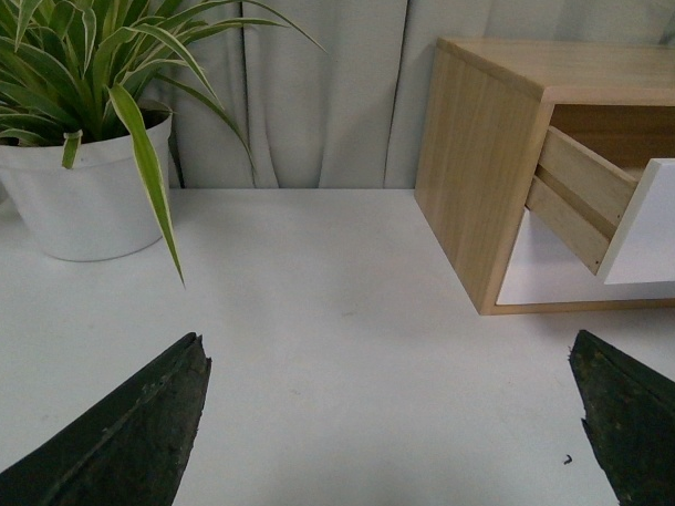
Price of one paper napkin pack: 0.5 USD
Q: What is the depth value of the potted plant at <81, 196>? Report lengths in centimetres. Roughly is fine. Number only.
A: 42
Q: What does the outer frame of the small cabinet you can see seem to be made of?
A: Light-coloured wood
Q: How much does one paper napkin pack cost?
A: 0.5 USD
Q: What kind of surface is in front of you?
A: A plain white tabletop
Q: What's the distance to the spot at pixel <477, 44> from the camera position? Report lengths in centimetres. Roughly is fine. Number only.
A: 47
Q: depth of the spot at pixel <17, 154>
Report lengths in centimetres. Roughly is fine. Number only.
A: 37
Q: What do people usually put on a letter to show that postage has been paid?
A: A stamp
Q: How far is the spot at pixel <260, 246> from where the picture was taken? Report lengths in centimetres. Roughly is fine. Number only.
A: 52
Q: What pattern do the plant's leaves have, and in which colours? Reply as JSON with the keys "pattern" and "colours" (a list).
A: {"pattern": "striped", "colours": ["green", "pale yellow"]}
